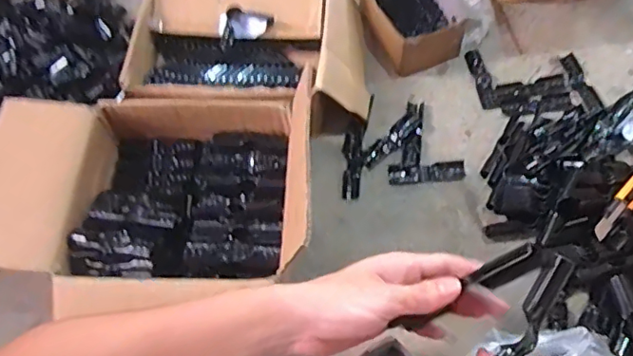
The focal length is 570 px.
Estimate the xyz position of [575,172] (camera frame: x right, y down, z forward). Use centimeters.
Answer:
(40.2, -0.9, 86.7)

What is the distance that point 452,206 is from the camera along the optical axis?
939mm

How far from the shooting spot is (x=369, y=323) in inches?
15.99

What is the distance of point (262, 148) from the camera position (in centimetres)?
91.8

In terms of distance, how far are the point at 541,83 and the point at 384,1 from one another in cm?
34.2

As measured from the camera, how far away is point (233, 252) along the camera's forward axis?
2.562 ft

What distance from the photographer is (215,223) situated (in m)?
0.800

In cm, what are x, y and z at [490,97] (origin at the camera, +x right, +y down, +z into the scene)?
(31.7, -14.7, 101.8)

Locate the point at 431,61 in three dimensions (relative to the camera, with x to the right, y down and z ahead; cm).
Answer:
(21.0, -21.5, 103.0)

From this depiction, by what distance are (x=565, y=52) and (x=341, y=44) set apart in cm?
43.0

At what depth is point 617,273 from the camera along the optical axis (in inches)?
32.81

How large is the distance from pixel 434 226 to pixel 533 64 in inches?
15.13

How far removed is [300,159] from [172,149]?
1.132 feet

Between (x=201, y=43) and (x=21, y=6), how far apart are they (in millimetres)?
403

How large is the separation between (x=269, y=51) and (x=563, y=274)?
71.8 cm

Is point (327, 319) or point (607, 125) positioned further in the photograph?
point (607, 125)

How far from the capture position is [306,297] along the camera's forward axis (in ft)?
1.373

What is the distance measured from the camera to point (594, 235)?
2.712ft

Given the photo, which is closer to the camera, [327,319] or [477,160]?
[327,319]

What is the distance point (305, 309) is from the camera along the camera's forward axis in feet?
1.357

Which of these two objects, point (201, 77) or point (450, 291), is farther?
point (201, 77)
